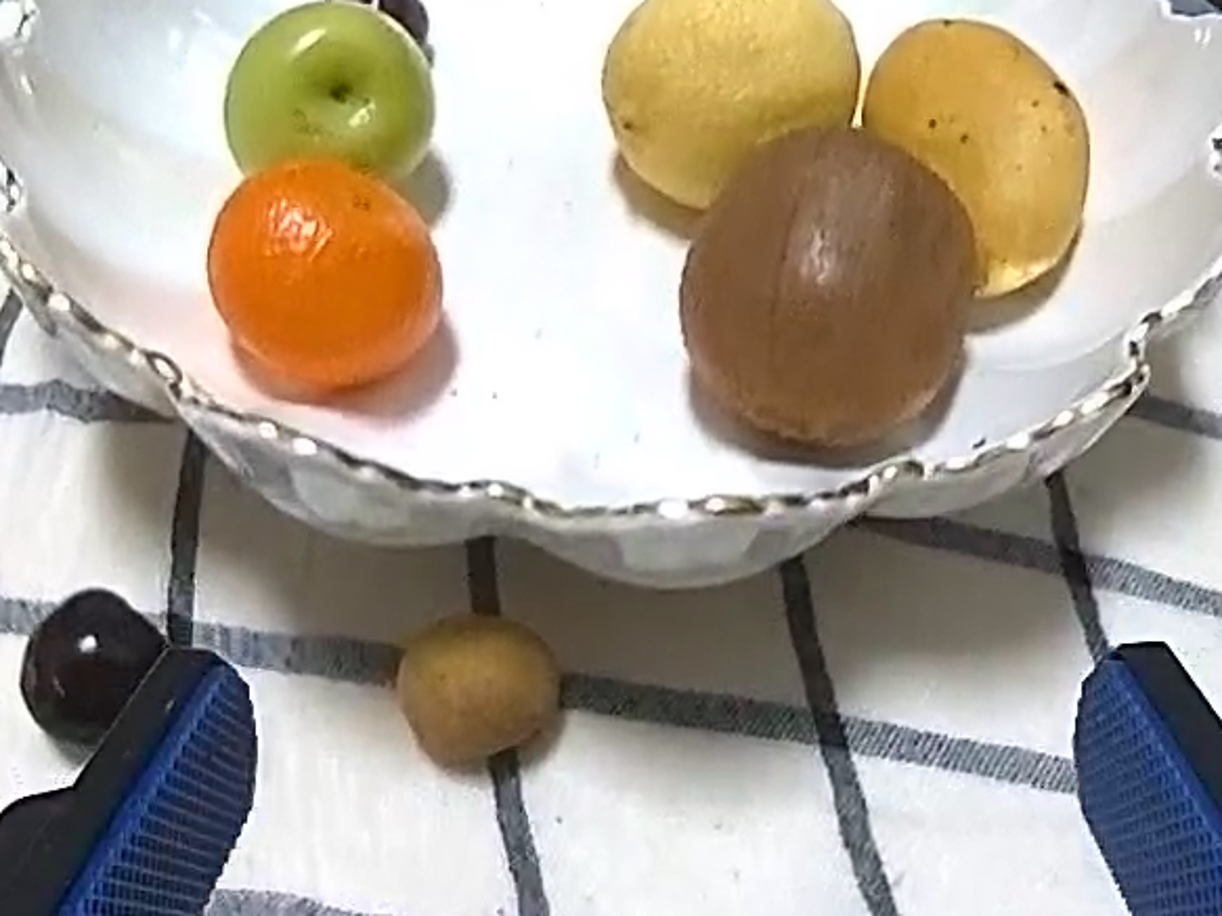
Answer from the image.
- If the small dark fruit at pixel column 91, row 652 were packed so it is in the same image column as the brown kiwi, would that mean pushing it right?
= yes
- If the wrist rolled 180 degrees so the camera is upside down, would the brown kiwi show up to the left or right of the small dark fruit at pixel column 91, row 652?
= left
